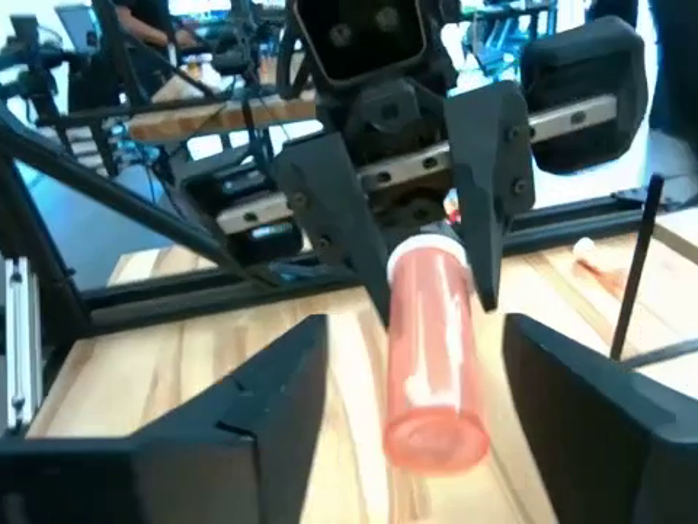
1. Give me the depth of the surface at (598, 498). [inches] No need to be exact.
3 inches
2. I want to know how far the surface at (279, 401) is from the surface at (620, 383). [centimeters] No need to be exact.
5 centimeters
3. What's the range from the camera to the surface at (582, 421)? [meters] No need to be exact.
0.07 meters
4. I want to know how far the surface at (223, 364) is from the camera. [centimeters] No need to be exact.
46 centimeters
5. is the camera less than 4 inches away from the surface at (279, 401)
Yes
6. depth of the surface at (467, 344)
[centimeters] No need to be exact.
11 centimeters
